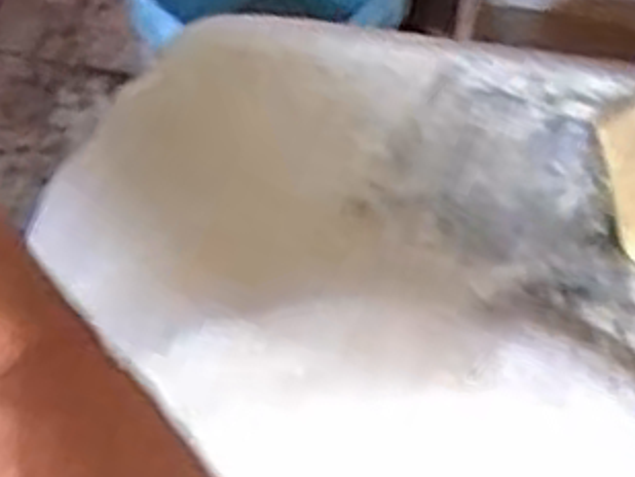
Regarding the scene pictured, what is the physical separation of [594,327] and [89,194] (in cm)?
16.9

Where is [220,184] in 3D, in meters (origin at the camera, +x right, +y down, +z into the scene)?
(-0.032, -0.018, 0.426)

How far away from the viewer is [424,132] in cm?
43.5

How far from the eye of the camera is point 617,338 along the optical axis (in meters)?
0.40

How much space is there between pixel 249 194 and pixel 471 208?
0.242 ft

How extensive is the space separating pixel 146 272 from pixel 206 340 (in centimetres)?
3.0

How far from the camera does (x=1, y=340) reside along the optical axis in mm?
281

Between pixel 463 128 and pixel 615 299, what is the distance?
78mm

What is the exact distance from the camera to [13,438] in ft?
0.87

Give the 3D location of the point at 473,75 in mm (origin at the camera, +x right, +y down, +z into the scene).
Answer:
(54, -56, 441)

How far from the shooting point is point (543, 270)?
413 millimetres

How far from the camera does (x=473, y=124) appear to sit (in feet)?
1.43

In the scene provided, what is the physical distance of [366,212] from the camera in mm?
427

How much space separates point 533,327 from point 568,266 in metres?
0.02

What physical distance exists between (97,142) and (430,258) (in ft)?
0.38

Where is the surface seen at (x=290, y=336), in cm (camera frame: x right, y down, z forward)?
(-0.9, 3.2, 42.1)

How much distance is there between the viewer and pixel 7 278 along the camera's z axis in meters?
0.29

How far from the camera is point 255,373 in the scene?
1.414 feet
